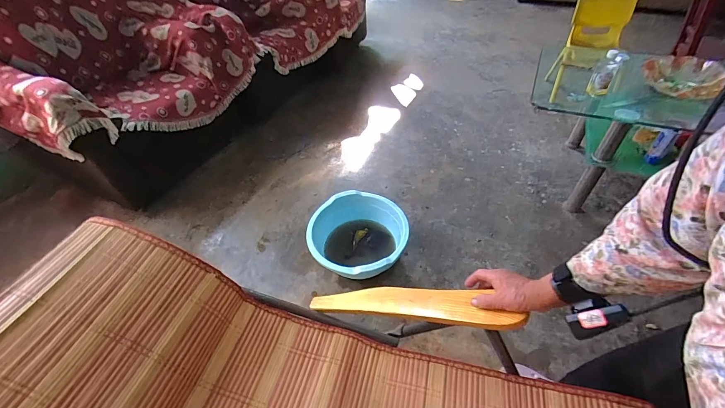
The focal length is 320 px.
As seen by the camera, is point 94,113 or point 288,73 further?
point 288,73

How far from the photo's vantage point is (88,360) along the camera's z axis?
1.715ft

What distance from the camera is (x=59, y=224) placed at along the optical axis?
172.0cm

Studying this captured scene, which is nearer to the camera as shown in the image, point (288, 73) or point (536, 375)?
point (536, 375)

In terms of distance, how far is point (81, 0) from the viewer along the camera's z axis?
1571 millimetres

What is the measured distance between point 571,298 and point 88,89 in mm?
2146

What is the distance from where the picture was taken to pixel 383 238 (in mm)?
1369

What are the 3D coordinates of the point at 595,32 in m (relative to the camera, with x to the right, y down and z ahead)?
(1.420, -1.042, 1.966)

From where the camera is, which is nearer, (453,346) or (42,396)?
(42,396)

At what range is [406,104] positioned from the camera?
2265 mm

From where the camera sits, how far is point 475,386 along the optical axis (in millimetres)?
637

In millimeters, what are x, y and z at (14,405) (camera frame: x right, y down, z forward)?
(-500, 289, 464)

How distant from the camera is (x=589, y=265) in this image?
415 millimetres

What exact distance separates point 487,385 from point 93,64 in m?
2.157

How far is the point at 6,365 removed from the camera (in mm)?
485

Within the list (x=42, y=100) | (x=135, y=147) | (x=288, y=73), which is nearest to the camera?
(x=42, y=100)

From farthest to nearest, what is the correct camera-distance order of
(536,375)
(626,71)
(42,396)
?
(626,71) → (536,375) → (42,396)

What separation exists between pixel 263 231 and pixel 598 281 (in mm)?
1292

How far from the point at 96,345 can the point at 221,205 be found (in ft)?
3.699

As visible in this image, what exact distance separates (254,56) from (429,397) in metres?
1.846

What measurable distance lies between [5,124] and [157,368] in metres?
1.560

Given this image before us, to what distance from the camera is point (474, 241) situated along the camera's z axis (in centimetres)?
135.3

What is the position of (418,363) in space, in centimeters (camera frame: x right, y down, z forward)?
(11.7, 33.5, 67.8)
